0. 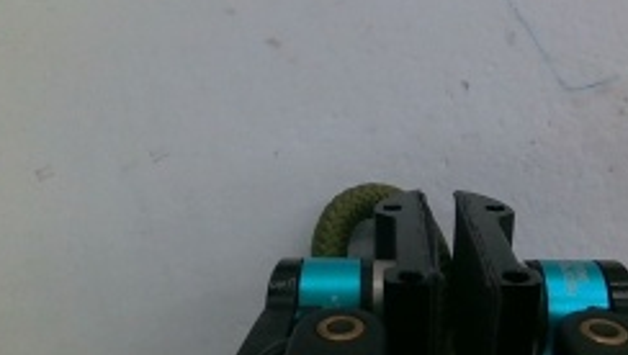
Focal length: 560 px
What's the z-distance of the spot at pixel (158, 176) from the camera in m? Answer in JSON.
{"estimate_m": 0.130}
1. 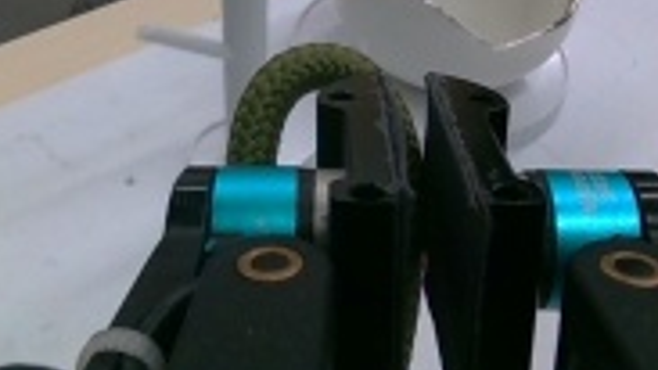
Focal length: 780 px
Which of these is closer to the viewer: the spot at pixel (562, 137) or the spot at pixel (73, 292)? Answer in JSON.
{"estimate": "spot at pixel (73, 292)"}
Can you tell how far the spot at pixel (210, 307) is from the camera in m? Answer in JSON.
{"estimate_m": 0.065}
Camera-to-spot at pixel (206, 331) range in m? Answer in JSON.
{"estimate_m": 0.062}
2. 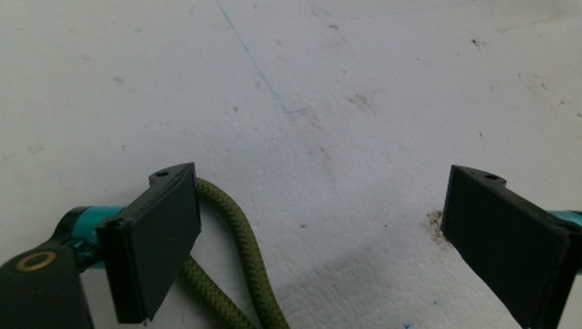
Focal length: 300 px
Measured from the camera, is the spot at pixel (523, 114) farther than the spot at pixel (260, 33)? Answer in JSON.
{"estimate": true}
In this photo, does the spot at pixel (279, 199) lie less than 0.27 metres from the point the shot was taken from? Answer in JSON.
{"estimate": true}
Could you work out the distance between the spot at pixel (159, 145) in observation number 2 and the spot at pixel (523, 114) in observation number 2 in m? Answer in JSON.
{"estimate_m": 0.216}
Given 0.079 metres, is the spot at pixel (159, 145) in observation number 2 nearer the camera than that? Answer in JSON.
{"estimate": false}
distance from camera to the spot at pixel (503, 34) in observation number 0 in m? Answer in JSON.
{"estimate_m": 0.136}
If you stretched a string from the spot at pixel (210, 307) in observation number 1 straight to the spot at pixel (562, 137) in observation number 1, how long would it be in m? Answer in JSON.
{"estimate_m": 0.404}
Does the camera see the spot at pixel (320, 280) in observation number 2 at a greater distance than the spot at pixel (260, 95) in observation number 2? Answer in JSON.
{"estimate": false}
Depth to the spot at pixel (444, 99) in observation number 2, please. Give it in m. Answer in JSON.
{"estimate_m": 0.175}
